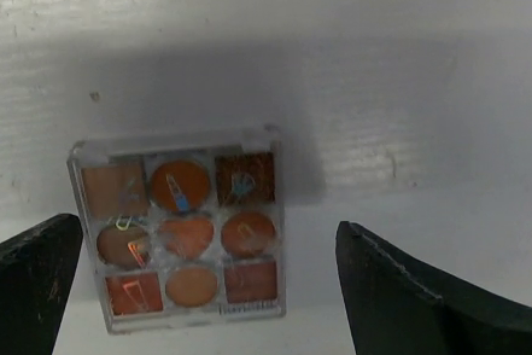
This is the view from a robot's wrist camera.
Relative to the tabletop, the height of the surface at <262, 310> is 0 inches.
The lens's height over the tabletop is 6 inches.
